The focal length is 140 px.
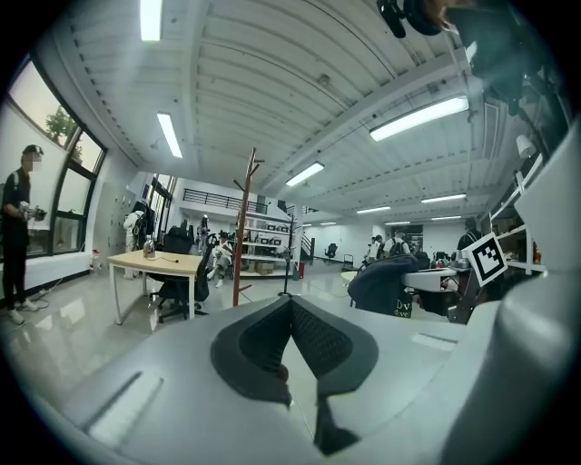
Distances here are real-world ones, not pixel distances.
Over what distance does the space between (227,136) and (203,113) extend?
1.983 ft

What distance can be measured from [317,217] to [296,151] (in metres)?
3.60

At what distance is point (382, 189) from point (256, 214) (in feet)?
12.09

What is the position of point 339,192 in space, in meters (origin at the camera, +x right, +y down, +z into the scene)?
(1.538, -1.158, 3.967)

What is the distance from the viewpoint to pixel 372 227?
5.10m

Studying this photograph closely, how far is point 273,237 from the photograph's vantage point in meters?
4.23

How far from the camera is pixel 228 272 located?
337.7cm

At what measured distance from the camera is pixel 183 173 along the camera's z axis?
3150 mm

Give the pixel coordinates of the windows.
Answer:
[71, 192]

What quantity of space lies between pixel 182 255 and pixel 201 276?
2.436 ft

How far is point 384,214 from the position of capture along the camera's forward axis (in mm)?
5036

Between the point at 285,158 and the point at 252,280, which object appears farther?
the point at 252,280

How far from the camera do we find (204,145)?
228.4 centimetres

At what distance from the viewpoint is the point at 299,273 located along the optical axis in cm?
407.5

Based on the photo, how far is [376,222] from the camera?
5.14 meters

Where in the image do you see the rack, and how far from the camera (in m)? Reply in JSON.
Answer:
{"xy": [242, 227], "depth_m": 0.785}

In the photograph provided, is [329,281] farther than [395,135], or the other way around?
[329,281]

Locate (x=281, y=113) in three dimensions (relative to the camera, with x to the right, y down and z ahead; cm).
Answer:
(-9.3, -164.3, 156.5)

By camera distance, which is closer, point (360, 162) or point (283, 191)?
point (360, 162)
